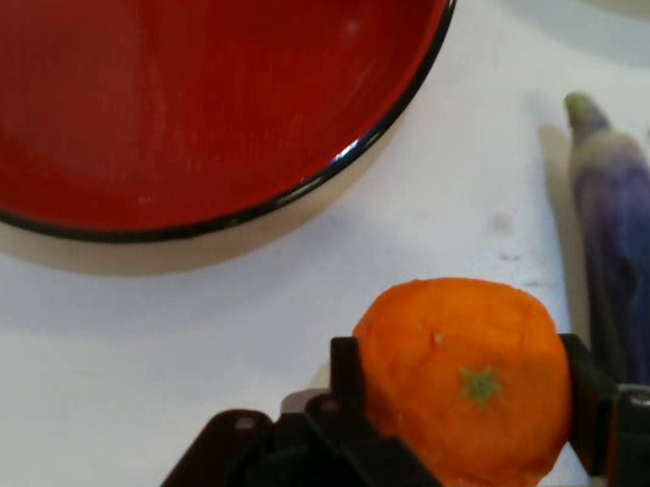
In terms of distance from the camera, does the surface at (83, 189) exceed the surface at (413, 308)?
Options: Yes | No
=> Yes
How far from the camera would you say the surface at (447, 39) is?
Options: 149.1 cm | 31.3 cm | 68.3 cm | 14.3 cm
=> 31.3 cm
Give the depth of the surface at (477, 162) relative to the camera.
Options: 29.6 cm | 56.5 cm | 15.5 cm | 108.0 cm
=> 29.6 cm
Camera-to-surface at (115, 32) range?
Options: 3.9 cm | 31.6 cm | 15.8 cm | 7.8 cm
=> 31.6 cm
If I'm looking through this camera, how far away is the surface at (157, 355)?
Options: 15.5 cm | 27.8 cm | 4.8 cm | 8.7 cm
=> 27.8 cm
depth of the surface at (545, 341)
Options: 6.0 cm | 10.0 cm | 16.5 cm
=> 16.5 cm
